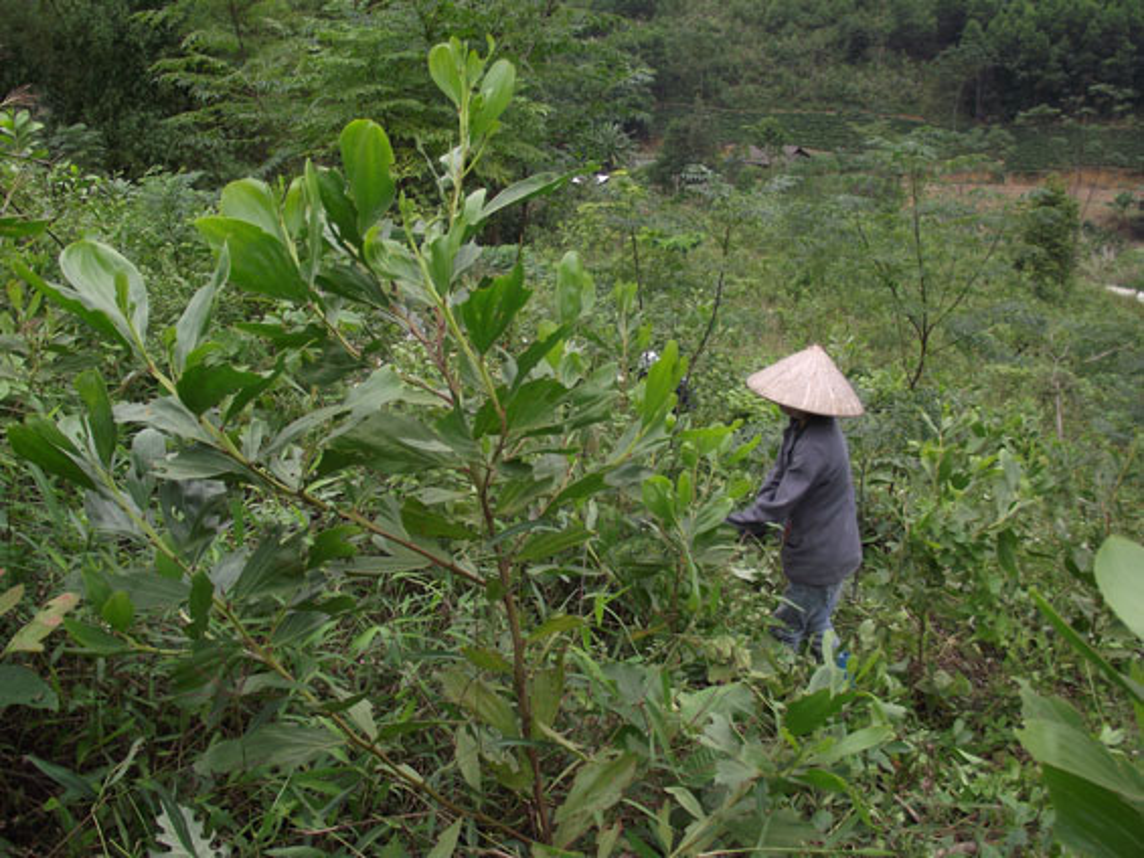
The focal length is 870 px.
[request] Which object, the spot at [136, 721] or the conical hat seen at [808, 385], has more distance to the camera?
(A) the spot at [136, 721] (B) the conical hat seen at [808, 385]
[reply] (B) the conical hat seen at [808, 385]
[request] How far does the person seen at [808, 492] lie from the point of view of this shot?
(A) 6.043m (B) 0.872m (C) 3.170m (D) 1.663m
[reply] (C) 3.170m
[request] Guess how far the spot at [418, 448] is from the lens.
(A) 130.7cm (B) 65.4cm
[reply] (A) 130.7cm
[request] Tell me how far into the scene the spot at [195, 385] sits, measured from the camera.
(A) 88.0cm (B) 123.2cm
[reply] (B) 123.2cm
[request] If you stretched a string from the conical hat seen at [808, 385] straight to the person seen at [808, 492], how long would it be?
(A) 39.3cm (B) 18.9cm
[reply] (A) 39.3cm
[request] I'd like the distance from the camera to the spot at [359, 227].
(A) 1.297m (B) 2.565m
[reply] (A) 1.297m
